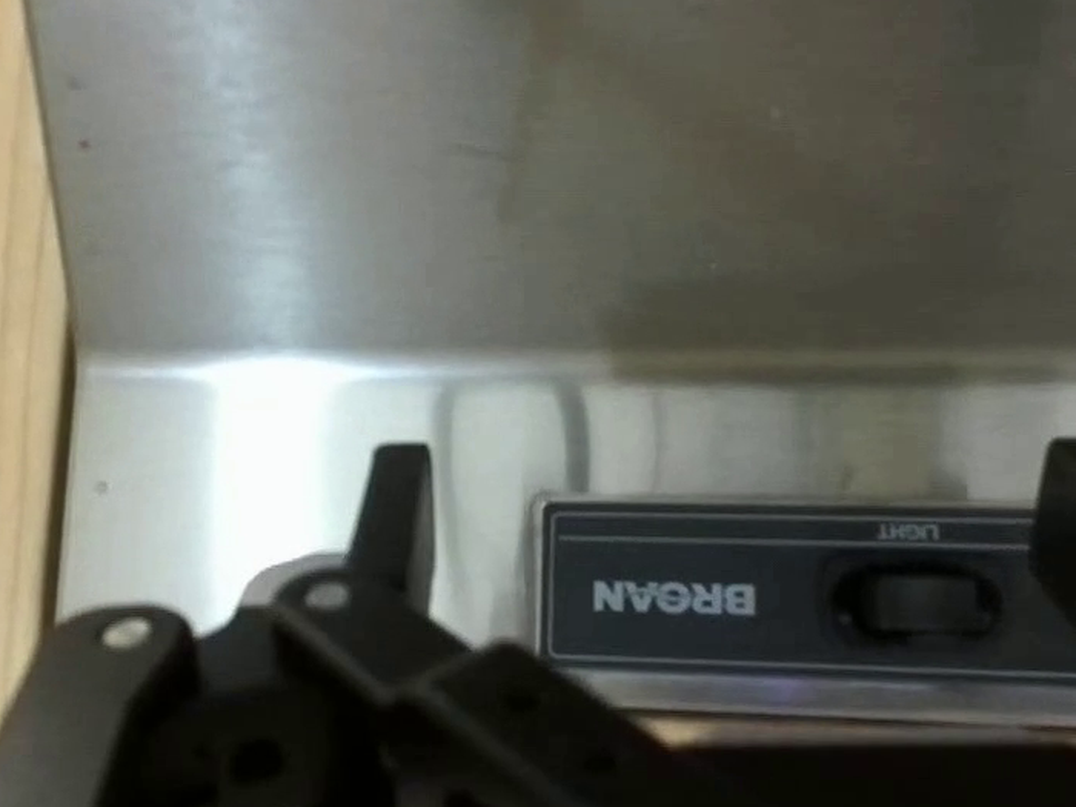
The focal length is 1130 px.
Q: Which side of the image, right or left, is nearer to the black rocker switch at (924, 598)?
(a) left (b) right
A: b
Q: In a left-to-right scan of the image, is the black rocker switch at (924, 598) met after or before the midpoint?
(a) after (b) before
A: a
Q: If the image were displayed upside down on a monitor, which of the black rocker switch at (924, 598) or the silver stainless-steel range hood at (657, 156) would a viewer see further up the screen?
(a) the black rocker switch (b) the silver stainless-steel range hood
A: a
